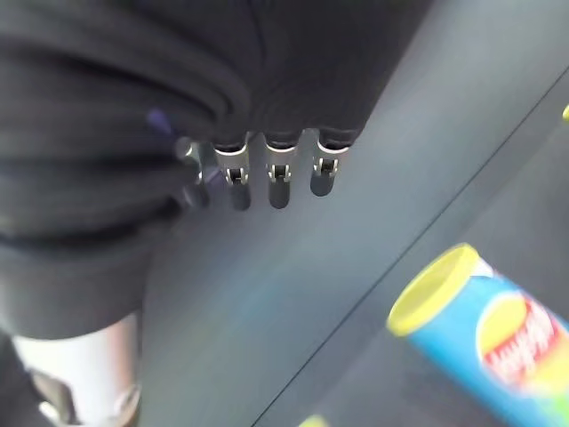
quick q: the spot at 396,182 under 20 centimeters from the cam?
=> Nope
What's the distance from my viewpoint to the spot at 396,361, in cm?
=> About 34.0 centimeters
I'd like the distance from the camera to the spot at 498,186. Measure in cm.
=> About 33.9 centimeters
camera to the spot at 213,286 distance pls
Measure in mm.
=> About 398 millimeters
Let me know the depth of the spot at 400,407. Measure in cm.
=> About 33.5 centimeters
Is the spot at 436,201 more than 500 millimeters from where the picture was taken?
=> Nope
